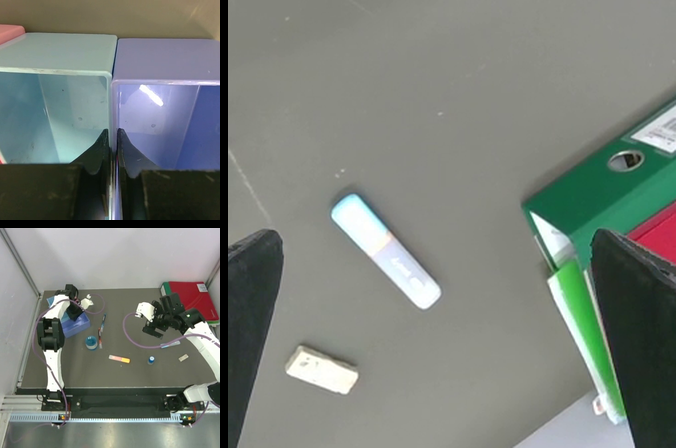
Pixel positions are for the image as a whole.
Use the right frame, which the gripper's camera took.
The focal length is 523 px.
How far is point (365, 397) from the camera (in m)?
0.433
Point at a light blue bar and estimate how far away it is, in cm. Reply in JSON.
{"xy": [385, 250], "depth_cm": 38.8}
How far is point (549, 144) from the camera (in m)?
0.441
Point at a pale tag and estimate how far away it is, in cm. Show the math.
Position in the image: (321, 370)
Edge pixels: (316, 386), (329, 355)
Apparent span = √((329 − 316)² + (386 − 355)²) = 34 px
Actual span ≈ 2.5 cm
Depth = focal length × actual span ÷ apparent span = 523 × 2.5 ÷ 34 = 38.5 cm
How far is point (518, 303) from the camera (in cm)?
47.4
